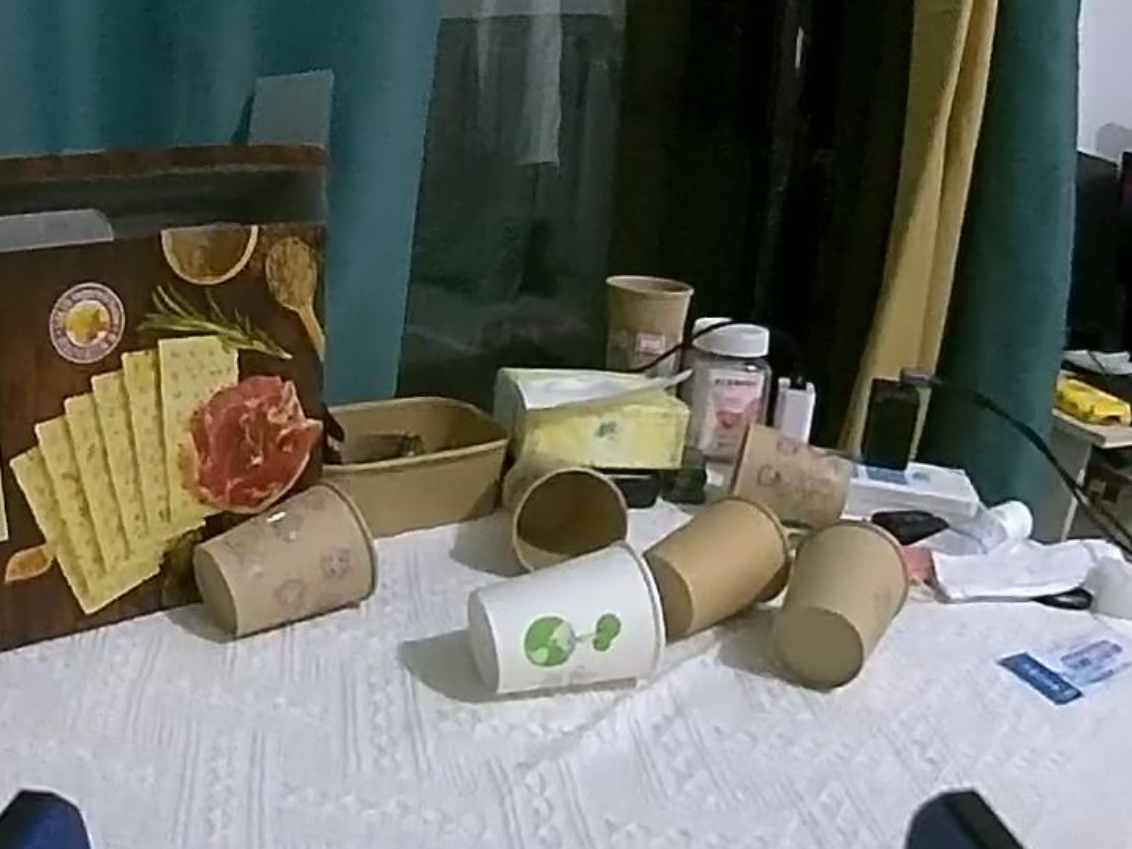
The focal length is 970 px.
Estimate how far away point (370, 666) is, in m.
0.504
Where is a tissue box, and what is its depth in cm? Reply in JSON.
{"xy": [569, 413], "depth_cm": 66.8}
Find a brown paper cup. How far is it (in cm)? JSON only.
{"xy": [298, 562], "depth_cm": 51.1}
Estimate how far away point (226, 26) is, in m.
0.544
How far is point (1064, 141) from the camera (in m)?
1.006
